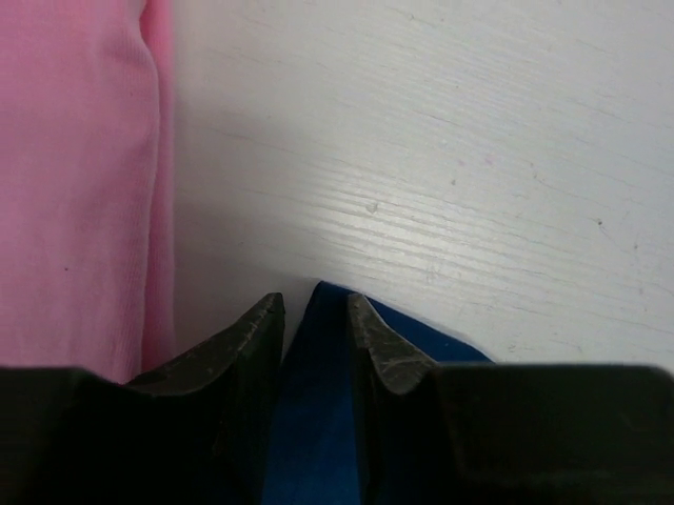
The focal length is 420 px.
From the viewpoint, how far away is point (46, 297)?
9.9 cm

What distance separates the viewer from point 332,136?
146 mm

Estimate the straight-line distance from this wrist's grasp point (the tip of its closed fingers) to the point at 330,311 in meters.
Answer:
0.008

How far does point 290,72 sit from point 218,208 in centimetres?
5.3

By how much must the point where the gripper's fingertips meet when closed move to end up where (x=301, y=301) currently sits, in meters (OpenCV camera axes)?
(-0.005, 0.000, 0.003)

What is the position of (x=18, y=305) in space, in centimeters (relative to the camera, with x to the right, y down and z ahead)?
(-7.5, 1.2, 9.8)

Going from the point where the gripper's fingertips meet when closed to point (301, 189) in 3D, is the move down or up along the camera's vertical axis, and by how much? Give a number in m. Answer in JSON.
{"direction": "up", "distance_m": 0.040}

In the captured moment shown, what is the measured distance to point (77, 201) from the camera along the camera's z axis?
0.098 m

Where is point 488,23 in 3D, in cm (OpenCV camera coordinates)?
(5.7, -8.4, 14.8)

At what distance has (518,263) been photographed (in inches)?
6.29

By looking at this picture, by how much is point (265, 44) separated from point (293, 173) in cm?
4.4

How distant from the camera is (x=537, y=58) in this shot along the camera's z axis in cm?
15.1

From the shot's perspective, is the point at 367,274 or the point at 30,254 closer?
the point at 30,254

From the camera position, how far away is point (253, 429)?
0.090 m

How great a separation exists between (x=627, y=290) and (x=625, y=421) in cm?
16.7

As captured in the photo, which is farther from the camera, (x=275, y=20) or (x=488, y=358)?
(x=488, y=358)

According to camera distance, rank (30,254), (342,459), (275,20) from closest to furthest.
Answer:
(30,254)
(275,20)
(342,459)

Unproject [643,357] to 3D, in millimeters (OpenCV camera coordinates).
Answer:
(132, 42, 171)

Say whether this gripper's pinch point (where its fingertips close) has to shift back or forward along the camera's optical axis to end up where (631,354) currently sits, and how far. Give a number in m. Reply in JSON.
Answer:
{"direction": "forward", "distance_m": 0.021}

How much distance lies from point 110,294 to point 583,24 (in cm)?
18.4

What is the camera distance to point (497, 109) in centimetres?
15.2

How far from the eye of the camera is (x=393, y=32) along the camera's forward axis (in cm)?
14.5

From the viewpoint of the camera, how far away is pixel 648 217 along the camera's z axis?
0.164 meters

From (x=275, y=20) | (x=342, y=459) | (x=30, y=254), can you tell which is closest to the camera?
(x=30, y=254)

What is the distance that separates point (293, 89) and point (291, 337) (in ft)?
0.290

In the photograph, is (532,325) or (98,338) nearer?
(98,338)

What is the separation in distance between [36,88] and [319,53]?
0.087m
